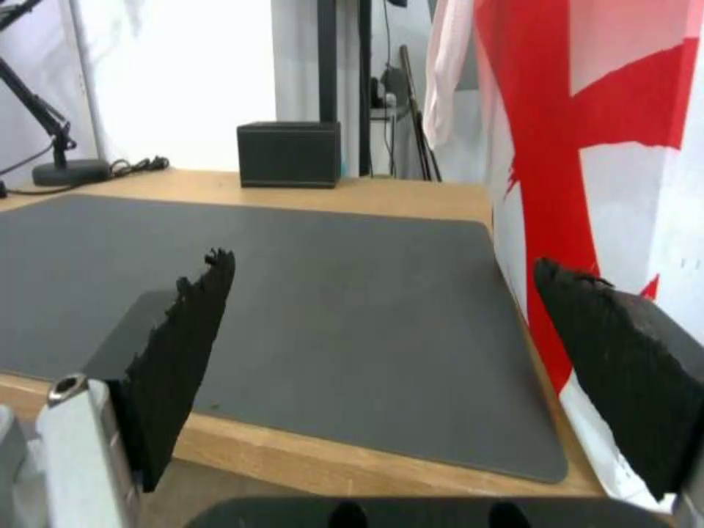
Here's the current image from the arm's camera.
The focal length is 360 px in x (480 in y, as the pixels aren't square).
distance camera to the dark grey mat located at (308, 308):
368 millimeters
distance camera to the spot at (214, 427):
244 millimeters
distance camera to the spot at (277, 389):
274 millimeters
distance camera to the spot at (544, 373):
272 millimeters
